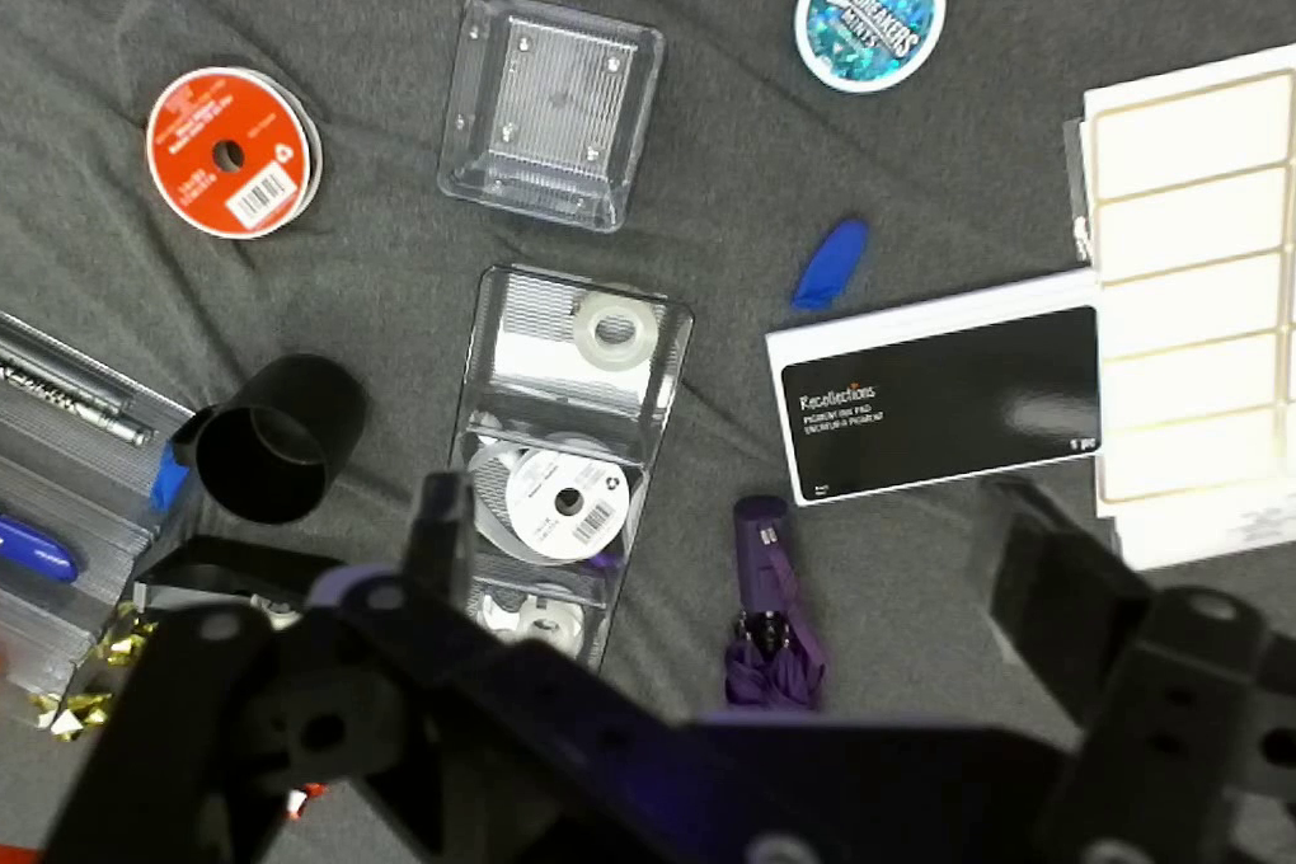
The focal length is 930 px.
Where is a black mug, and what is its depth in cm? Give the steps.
Location: (264, 446)
Opposite edges: (215, 500), (348, 372)
Size in the image = √((348 - 215)² + (500 - 372)²) = 185 px
Actual size ≈ 11.7 cm
Depth = focal length · actual size / size in the image = 930 · 11.7 / 185 = 58.8 cm
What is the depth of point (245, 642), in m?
0.105
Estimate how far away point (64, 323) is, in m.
0.637
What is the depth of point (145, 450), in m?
0.669
